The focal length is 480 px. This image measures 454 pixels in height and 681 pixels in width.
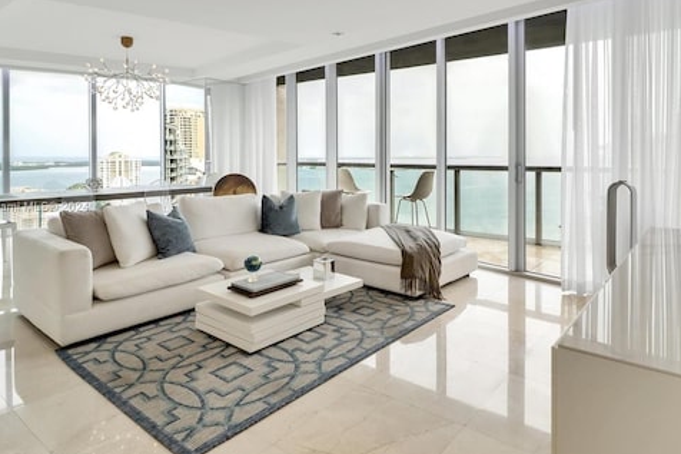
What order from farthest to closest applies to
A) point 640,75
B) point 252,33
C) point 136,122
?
1. point 136,122
2. point 252,33
3. point 640,75

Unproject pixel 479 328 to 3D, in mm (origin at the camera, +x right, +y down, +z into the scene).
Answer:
(981, 710, 3345)

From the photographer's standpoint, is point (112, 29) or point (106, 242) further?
point (112, 29)

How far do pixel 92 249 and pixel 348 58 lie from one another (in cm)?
387

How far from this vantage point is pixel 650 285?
1898mm

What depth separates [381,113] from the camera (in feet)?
20.1

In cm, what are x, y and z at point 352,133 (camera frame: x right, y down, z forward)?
(18, -129, 660)

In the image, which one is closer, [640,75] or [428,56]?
[640,75]

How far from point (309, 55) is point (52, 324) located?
4390 mm

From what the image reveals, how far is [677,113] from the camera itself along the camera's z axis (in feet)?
11.5

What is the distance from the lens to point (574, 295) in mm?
4109

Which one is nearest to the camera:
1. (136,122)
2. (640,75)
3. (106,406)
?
(106,406)

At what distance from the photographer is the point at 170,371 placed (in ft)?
9.00

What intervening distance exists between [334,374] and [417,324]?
3.12 ft

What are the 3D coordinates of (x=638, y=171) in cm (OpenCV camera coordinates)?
(241, -45, 373)

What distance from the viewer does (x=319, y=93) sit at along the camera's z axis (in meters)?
7.10

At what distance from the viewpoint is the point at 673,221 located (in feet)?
11.8

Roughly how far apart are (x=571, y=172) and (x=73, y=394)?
399cm

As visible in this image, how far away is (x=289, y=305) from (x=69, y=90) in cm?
632

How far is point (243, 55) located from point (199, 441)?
584cm

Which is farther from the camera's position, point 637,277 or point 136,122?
point 136,122

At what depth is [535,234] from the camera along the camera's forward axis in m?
4.95

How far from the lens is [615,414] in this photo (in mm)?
1211
